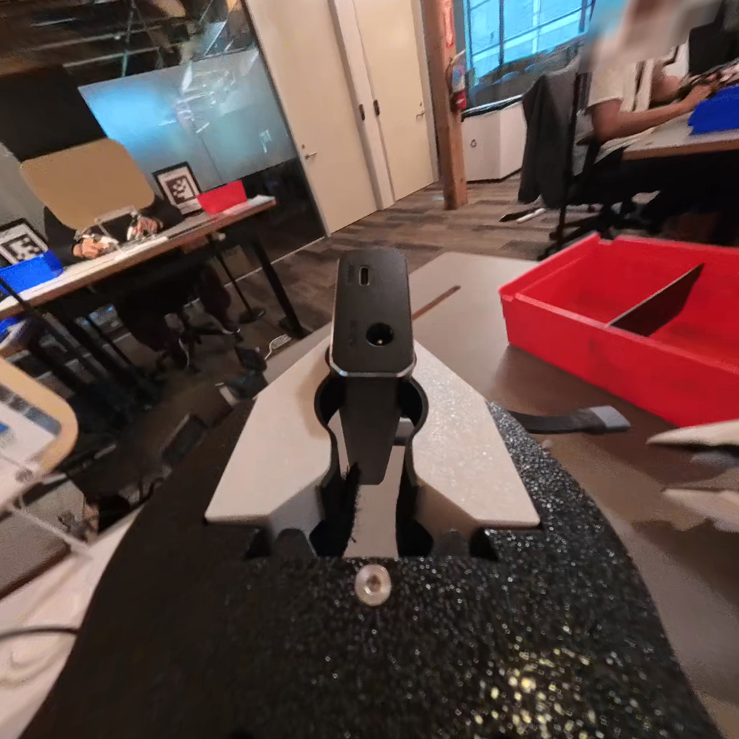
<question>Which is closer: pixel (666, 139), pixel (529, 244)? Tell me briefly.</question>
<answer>Closer: pixel (666, 139)</answer>
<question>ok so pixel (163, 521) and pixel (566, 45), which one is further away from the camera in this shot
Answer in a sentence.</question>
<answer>Pixel (566, 45) sits farther back.</answer>
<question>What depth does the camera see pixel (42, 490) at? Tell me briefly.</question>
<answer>Looks like 1.38 metres.</answer>
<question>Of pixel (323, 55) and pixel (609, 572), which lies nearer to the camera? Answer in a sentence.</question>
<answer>I'd say pixel (609, 572).</answer>
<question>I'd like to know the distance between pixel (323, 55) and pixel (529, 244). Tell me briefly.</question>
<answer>Roughly 3.18 metres in a straight line.</answer>
